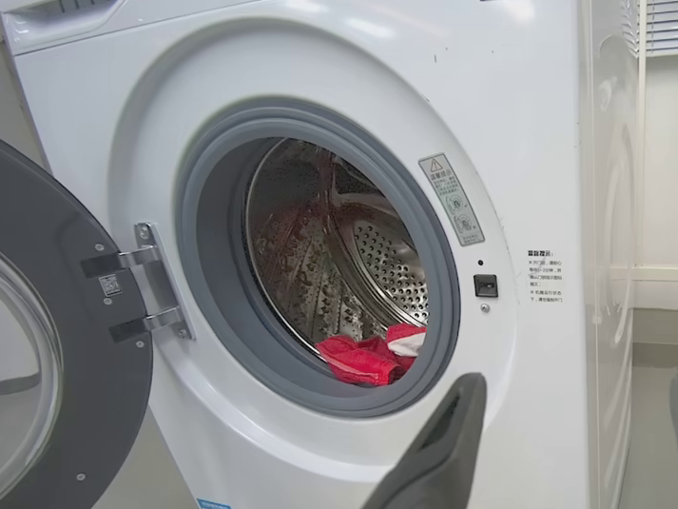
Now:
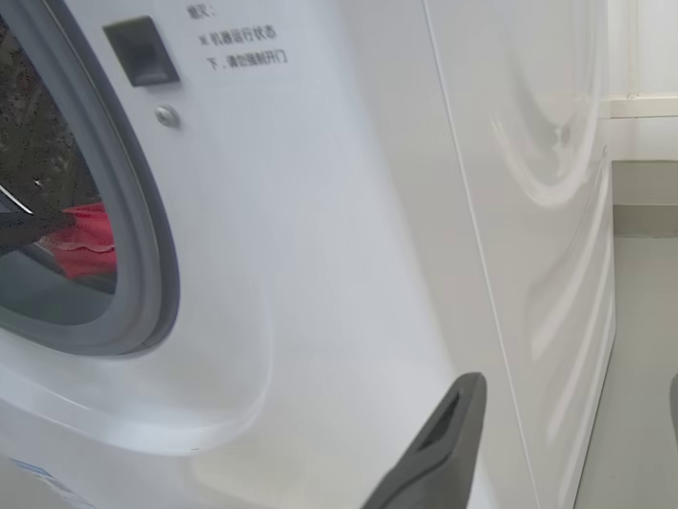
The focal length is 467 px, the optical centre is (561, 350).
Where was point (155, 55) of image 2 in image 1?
[491, 287]
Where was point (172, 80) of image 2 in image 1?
[495, 296]
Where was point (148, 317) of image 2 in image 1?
[412, 393]
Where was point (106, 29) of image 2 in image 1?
[473, 276]
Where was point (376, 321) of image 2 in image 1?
[558, 394]
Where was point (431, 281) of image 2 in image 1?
[587, 378]
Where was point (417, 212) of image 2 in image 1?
[587, 350]
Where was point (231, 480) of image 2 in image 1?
hidden
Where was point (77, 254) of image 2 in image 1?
[333, 359]
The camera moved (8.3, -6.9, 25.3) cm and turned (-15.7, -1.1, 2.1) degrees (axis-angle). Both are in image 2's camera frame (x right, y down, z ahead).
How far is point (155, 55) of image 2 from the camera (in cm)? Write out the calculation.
Same point in image 1: (491, 287)
Lens distortion: too large to triangulate
Estimated depth ≈ 16.1 cm
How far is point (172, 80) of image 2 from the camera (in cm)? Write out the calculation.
Same point in image 1: (495, 296)
Lens distortion: too large to triangulate
Estimated depth ≈ 16.6 cm
